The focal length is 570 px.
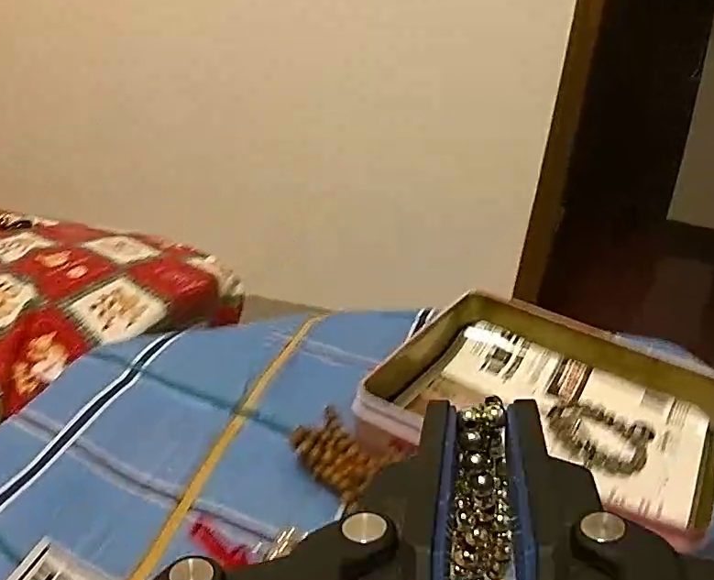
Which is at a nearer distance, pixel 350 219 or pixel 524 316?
pixel 524 316

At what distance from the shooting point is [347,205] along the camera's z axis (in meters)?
1.382

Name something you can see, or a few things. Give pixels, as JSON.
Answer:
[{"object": "chain", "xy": [481, 512]}]

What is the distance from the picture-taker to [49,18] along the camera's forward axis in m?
1.271

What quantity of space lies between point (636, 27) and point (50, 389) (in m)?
2.906

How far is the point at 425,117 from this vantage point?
49.69 inches

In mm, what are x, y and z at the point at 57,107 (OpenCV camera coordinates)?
(-871, -489, 1377)

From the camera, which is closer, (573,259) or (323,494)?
(323,494)

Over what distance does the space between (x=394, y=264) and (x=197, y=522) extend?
47.52 inches

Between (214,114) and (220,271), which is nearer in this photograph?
(220,271)

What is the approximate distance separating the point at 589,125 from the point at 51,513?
9.388 ft

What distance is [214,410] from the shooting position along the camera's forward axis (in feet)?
1.044

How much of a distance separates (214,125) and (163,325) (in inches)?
39.67

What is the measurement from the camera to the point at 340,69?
4.080 feet

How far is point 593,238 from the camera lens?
2.707 metres

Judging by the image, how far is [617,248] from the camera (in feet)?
8.651

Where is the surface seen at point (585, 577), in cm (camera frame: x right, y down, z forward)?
(3.0, 4.1, 6.7)

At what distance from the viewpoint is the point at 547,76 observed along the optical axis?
3.852 feet
